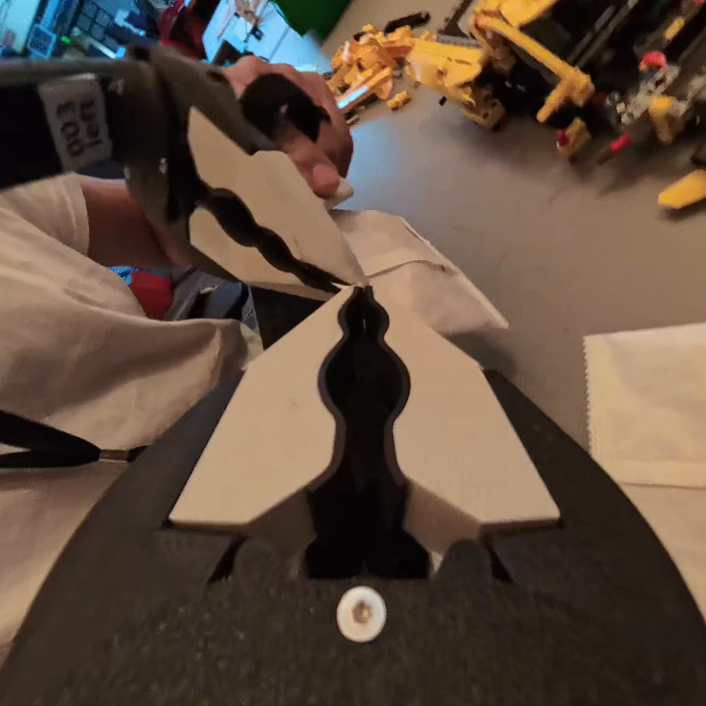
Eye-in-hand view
the grey worktable @ (539, 249) distance from lens:
8.5 in
the point at (111, 131) distance from lens:
7.9 in
the half-built yellow model @ (618, 24) distance from lens:
6.7 in
the point at (33, 85) distance from lens:
6.4 in
the point at (147, 461) distance from lens:
3.0 in
